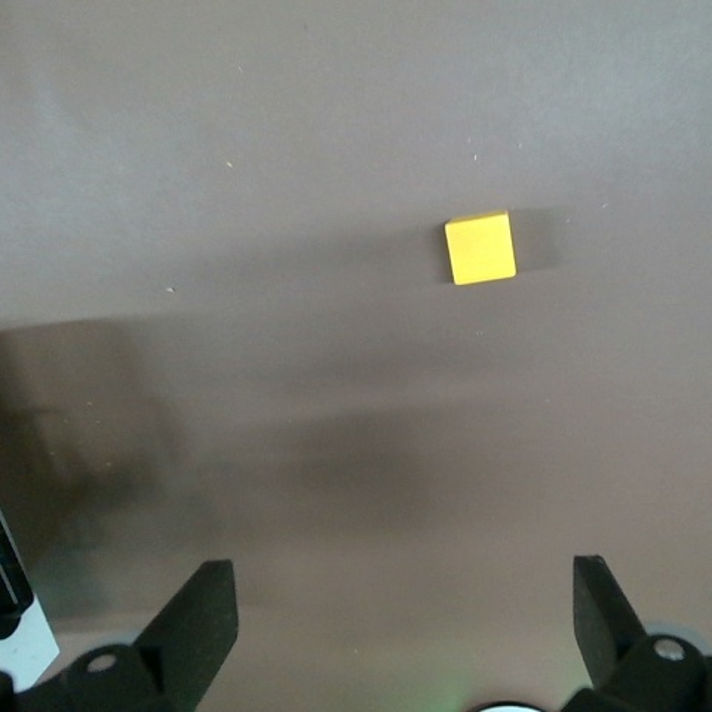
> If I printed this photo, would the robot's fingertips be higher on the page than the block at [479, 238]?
No
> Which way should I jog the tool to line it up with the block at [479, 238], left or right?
Right
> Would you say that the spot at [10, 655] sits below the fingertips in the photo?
Yes
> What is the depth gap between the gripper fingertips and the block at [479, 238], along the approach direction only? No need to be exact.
31 cm
